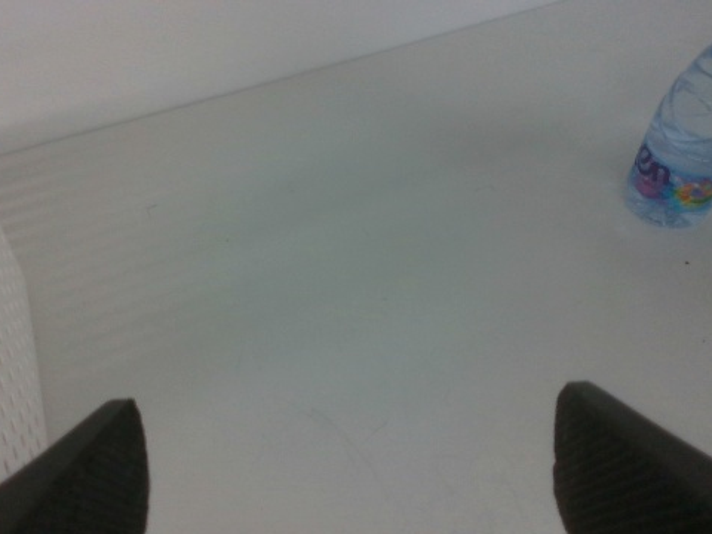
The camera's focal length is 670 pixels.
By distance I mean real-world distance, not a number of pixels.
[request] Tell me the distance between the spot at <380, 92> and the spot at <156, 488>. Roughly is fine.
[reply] 41 cm
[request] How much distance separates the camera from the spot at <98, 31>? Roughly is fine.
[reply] 53 cm
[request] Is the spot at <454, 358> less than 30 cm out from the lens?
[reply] no
